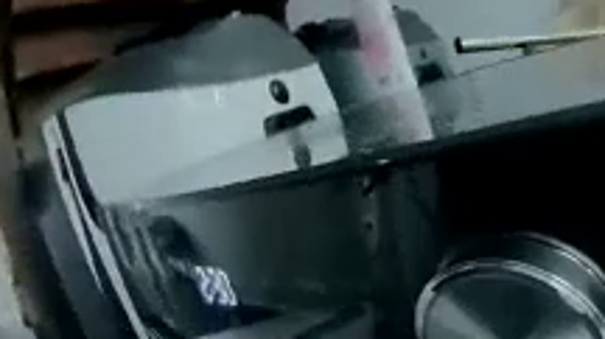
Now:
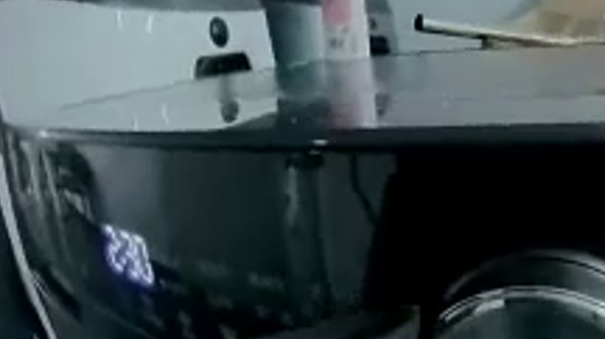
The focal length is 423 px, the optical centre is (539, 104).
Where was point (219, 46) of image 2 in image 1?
[283, 104]
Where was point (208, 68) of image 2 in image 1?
[276, 125]
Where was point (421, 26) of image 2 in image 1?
[461, 48]
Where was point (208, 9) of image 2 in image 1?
[266, 74]
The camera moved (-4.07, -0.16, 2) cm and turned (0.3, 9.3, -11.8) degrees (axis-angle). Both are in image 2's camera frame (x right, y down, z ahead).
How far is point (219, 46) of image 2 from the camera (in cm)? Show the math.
Same point in image 1: (283, 104)
Lens distortion: too large to triangulate
Depth ≈ 62.9 cm
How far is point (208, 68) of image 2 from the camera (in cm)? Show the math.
Same point in image 1: (276, 125)
Lens distortion: too large to triangulate
Depth ≈ 59.8 cm
